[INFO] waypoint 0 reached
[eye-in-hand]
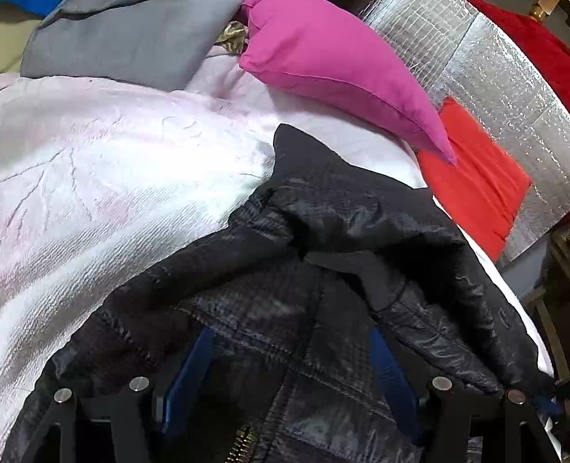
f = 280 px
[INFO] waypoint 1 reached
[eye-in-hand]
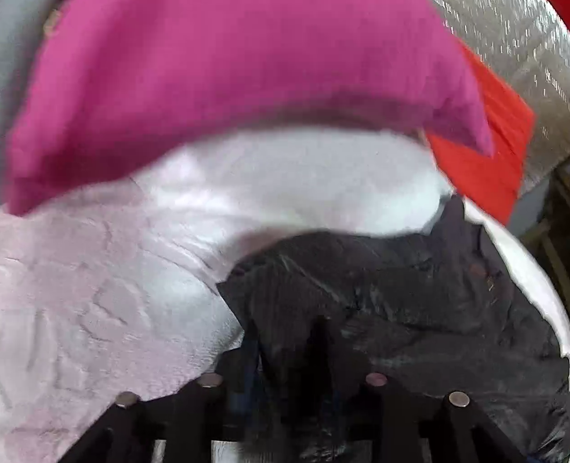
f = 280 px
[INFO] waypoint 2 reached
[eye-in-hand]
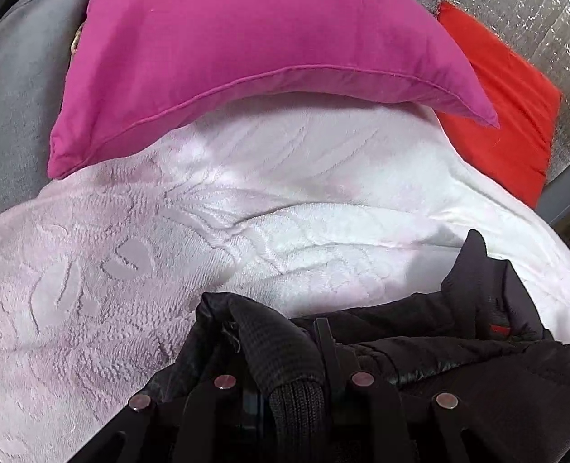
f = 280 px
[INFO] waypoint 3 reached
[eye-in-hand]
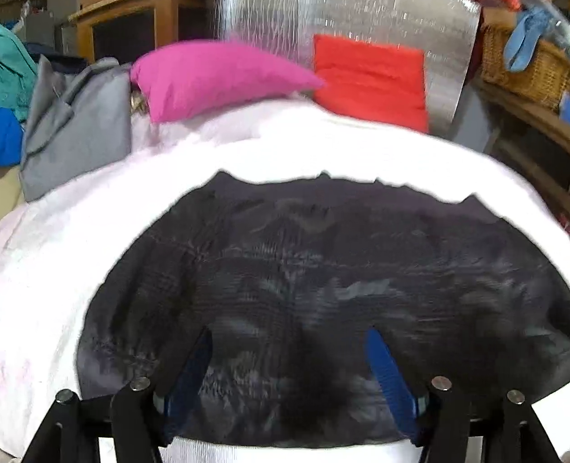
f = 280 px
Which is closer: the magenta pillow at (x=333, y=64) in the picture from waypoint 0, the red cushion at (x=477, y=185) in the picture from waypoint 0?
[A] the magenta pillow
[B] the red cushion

A

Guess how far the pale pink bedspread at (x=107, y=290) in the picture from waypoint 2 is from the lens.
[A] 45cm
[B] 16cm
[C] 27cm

B

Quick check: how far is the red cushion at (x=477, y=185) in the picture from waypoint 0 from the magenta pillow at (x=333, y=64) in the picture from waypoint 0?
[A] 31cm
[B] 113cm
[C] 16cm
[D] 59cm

D

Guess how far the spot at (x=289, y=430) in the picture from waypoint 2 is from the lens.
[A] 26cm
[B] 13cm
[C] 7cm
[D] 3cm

C

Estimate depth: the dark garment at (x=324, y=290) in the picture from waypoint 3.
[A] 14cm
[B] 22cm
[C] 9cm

B

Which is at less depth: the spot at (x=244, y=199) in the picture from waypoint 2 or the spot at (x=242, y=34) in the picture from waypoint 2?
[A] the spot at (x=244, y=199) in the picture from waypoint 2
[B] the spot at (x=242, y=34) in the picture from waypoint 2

B

